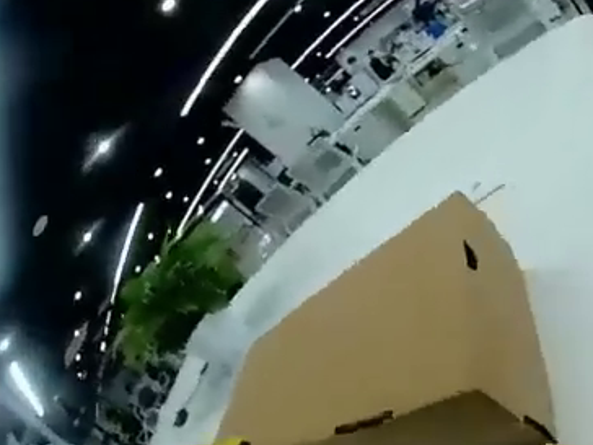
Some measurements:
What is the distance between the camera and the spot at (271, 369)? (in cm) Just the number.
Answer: 28.2
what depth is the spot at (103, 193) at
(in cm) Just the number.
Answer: 404.7
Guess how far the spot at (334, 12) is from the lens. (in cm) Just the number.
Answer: 524.2
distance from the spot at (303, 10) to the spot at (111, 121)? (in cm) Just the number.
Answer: 330.3
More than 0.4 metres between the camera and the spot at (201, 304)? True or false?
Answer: True
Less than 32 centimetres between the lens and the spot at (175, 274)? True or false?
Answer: False
